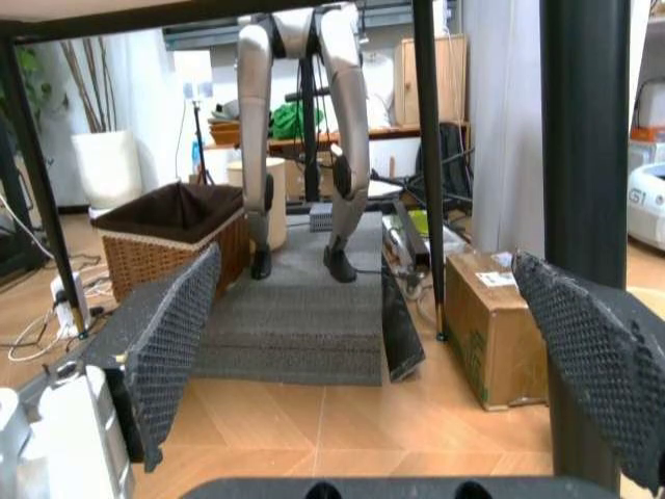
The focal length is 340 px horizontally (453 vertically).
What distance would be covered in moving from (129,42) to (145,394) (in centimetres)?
307.2

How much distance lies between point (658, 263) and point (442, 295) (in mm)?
1018

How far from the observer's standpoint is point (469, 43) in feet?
6.567

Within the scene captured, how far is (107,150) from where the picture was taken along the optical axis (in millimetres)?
2289

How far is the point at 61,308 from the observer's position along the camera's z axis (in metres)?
1.173

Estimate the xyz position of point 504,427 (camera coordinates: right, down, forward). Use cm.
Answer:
(39.2, 30.2, 74.7)

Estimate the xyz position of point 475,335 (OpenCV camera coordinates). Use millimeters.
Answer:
(352, 158, 809)

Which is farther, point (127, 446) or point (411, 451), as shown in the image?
point (411, 451)

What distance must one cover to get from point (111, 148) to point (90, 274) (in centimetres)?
92.4

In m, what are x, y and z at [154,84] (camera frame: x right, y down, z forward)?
(-1.339, -0.934, 2.543)

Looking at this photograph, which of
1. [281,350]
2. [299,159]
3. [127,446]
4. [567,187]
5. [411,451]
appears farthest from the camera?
[299,159]

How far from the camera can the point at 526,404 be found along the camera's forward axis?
78.5cm

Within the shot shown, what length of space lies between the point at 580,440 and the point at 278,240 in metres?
1.248

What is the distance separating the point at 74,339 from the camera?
1187 millimetres

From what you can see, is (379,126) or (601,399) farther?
(379,126)

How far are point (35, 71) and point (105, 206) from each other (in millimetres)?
942

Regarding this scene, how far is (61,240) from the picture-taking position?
107.3cm

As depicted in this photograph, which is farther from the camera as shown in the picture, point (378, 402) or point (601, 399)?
point (378, 402)

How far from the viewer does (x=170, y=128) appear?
2.595 metres

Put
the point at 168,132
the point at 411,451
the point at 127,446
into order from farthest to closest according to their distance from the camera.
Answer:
1. the point at 168,132
2. the point at 411,451
3. the point at 127,446

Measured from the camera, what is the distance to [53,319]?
133.0 centimetres

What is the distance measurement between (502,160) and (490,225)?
0.605 ft

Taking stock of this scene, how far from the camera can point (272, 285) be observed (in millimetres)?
1154
